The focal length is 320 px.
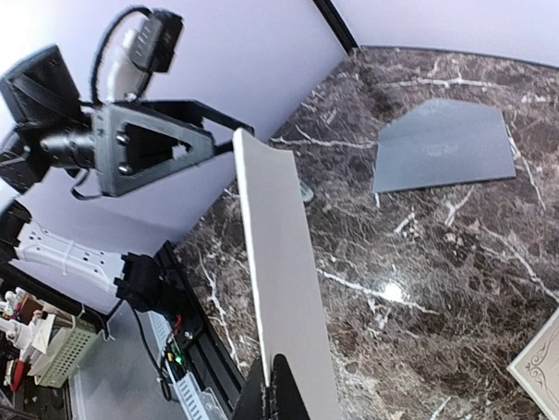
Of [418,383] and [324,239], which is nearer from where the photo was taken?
[418,383]

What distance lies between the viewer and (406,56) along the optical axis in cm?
61.2

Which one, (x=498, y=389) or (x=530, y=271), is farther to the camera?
(x=530, y=271)

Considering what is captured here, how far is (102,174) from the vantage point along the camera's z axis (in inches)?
7.82

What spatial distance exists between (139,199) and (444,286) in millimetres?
630

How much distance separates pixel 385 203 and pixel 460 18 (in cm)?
41.2

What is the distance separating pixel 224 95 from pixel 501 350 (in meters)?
0.70

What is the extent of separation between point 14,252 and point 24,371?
8.502ft

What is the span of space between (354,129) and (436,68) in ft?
0.71

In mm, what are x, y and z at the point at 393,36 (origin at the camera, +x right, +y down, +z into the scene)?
(279, -417, 657)

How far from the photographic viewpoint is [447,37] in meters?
0.54

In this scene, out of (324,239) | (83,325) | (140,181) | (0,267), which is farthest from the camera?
(83,325)

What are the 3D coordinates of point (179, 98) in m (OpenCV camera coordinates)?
(-0.216, -0.242, 0.637)

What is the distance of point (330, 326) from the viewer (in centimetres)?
39.3

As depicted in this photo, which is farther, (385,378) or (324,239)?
(324,239)

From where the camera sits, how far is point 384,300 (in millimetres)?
370

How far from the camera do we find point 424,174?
16.93 inches

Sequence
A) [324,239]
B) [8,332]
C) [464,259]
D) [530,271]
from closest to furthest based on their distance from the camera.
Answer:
[530,271], [464,259], [324,239], [8,332]

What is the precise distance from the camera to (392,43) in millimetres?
682

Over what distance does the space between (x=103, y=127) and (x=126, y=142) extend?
20 millimetres

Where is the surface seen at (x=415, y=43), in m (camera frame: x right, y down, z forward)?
(0.317, -0.383, 0.618)

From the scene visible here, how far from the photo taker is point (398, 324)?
1.123 ft

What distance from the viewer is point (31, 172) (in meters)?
0.25
